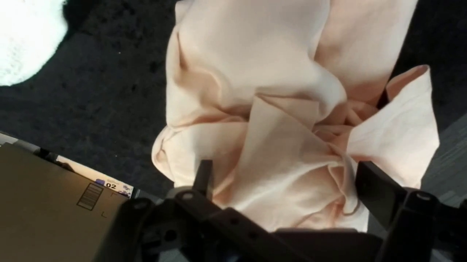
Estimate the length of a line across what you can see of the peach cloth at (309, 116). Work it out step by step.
Real size ≈ 18.8 cm
Endpoints: (165, 116), (433, 116)
Size in pixels = 433 - 165 = 268 px
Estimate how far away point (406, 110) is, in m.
0.184
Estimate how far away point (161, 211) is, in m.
0.111
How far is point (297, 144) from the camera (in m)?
0.158
